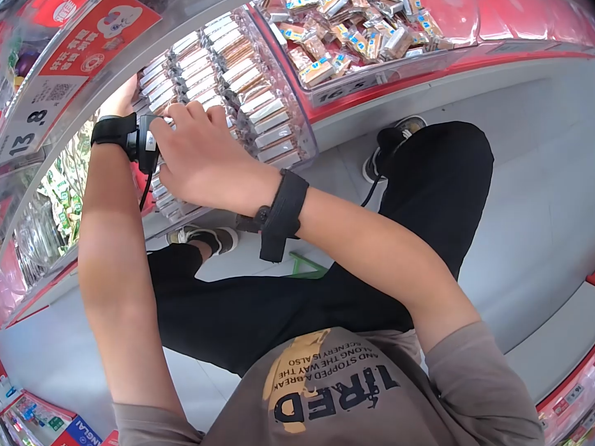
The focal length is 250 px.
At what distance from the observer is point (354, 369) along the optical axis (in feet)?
0.774

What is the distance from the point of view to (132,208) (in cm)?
20.9

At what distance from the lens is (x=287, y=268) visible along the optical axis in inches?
29.90

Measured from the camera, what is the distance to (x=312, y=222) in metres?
0.206

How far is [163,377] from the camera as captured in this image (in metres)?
0.168

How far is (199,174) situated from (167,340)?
319 millimetres

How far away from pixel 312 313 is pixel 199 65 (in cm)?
38.2

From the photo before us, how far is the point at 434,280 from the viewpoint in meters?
0.214

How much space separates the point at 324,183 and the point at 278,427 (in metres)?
0.607

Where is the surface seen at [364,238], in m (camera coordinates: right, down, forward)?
(0.057, 0.013, 0.210)

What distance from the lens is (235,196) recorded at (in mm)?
194

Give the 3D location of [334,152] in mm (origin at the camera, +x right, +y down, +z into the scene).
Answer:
(108, -205, 707)

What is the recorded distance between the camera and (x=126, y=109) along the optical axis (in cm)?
22.8

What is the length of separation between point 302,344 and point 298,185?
214 mm

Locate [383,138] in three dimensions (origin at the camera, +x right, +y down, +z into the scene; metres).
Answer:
(0.196, -0.190, 0.527)

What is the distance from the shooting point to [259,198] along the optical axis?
195 mm
